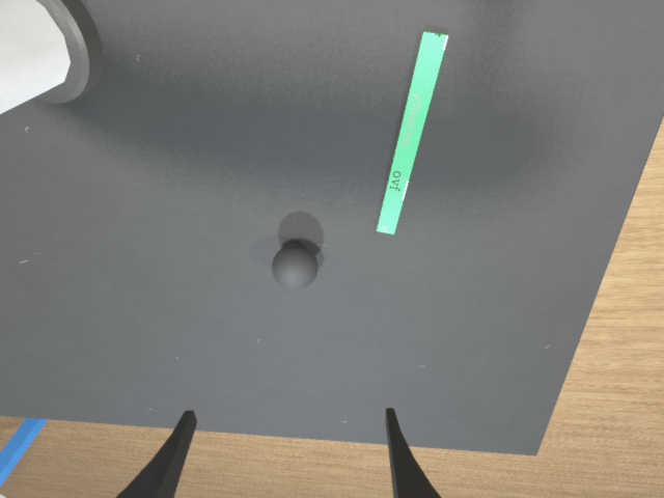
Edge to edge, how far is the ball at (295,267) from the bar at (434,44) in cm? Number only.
6.1
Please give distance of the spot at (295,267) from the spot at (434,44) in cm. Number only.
19.9
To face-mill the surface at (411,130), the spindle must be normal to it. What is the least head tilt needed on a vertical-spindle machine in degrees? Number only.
0
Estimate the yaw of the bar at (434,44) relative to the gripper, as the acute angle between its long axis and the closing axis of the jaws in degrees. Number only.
82
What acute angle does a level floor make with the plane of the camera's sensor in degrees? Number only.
41
